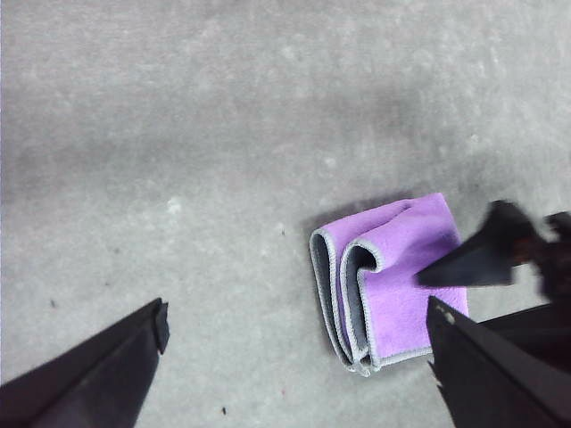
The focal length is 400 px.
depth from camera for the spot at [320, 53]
12.9 inches
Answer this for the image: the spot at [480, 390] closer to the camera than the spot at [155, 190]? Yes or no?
yes
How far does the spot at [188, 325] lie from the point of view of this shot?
10.3 inches
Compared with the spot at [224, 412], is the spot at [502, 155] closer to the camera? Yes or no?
no
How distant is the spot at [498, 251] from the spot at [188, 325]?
7.9 inches
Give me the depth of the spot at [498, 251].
10.0 inches
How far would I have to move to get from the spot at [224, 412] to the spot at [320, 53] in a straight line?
10.8 inches
